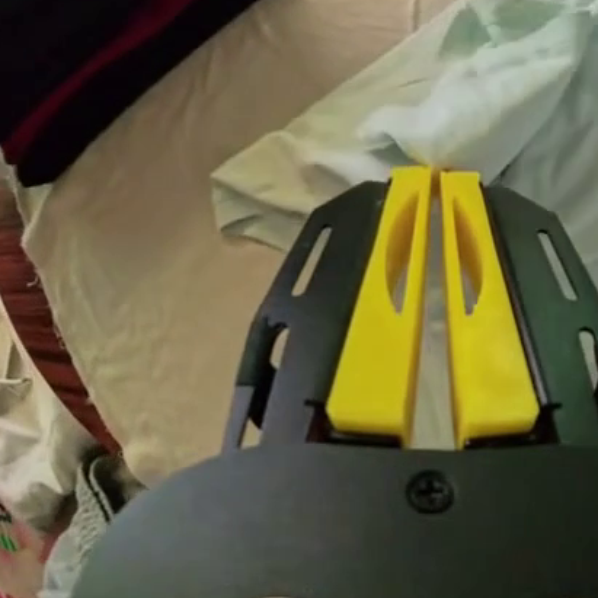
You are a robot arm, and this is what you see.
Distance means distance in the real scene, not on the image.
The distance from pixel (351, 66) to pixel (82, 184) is 30.9 centimeters.
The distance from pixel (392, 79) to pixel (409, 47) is 4.0 centimeters.
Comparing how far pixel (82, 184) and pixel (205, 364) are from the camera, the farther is pixel (82, 184).
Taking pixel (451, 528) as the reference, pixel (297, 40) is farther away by 30.1 centimeters.
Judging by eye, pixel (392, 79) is 31.1 centimeters from the camera.
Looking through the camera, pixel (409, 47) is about 31.0 centimeters away.
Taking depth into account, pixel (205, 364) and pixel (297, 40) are 30.8 centimeters apart.
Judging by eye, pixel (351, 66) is 33.0 centimeters from the camera.
